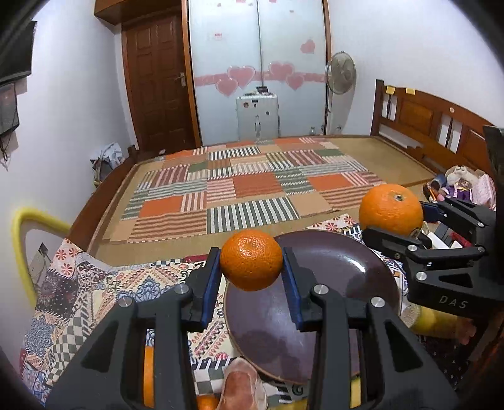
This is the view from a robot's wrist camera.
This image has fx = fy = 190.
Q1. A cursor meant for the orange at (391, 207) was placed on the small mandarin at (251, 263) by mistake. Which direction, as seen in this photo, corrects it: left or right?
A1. Right.

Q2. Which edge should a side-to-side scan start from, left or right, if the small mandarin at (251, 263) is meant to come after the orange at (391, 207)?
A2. Right.

